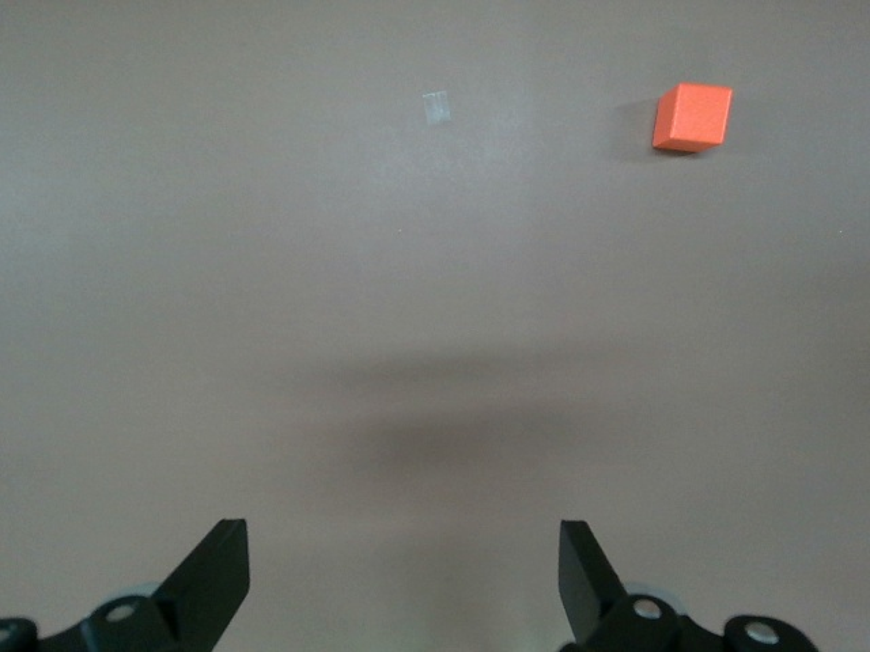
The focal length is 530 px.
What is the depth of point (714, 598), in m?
0.615
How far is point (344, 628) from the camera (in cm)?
64.3
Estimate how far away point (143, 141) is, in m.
0.545
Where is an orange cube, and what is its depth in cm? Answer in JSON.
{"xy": [693, 109], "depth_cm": 47.8}
